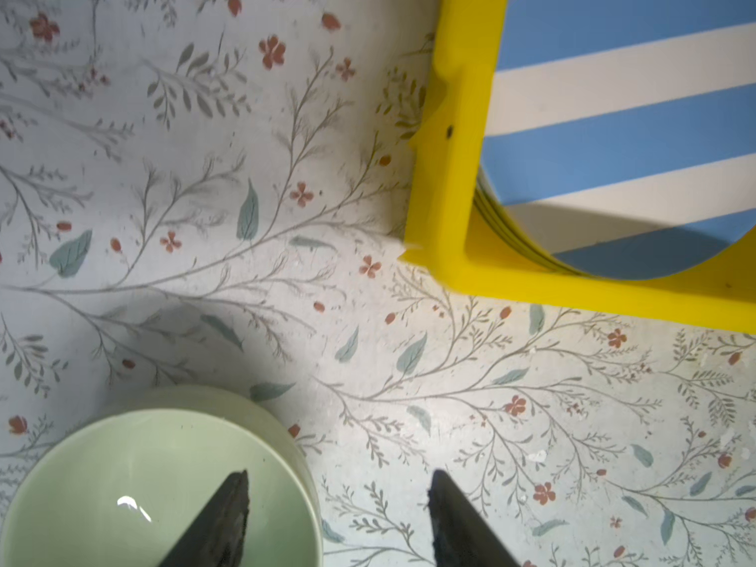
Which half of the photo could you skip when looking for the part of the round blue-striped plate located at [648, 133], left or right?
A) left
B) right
A
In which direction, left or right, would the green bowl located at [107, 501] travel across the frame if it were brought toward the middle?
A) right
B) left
A
